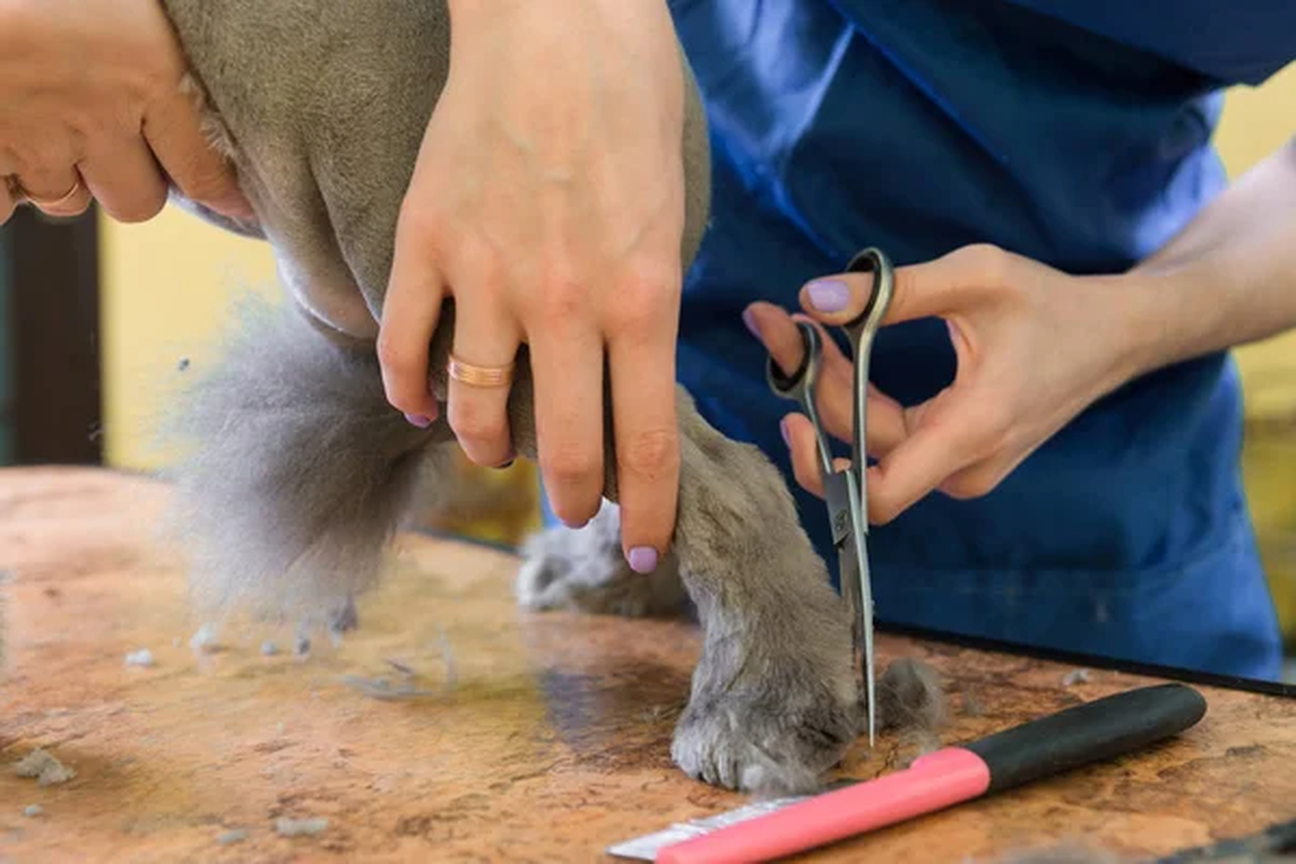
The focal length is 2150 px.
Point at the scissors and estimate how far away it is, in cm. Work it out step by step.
Position in the image: (856, 474)
Endpoints: (847, 266), (869, 741)
Apparent span = sqrt((869 - 847)**2 + (741 - 266)**2) = 476 px
Actual span ~ 16.8 cm
Distance = focal length * actual span / apparent span = 2150 * 16.8 / 476 = 75.9 cm
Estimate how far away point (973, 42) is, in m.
0.88
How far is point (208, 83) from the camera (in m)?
0.71
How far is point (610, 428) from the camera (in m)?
0.72
